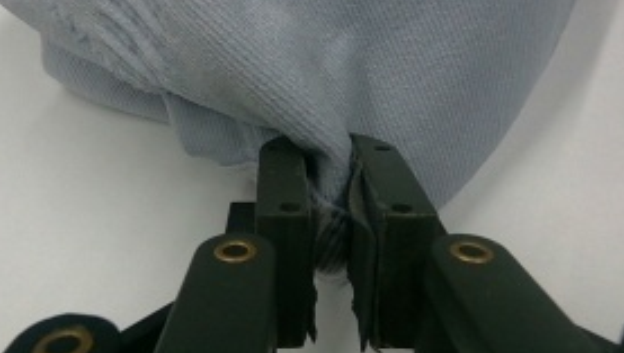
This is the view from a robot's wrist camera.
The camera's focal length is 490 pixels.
Measure the straight-line distance from the blue fabric located at <321, 50> to the spot at <75, 293>. (Unit: cm) Return JSON. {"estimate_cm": 8.9}
Is the spot at <269, 315> nearer the camera than the blue fabric located at <321, 50> is? Return JSON. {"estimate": true}
More than 5 cm between the camera and the spot at <75, 293>? Return JSON. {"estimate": true}
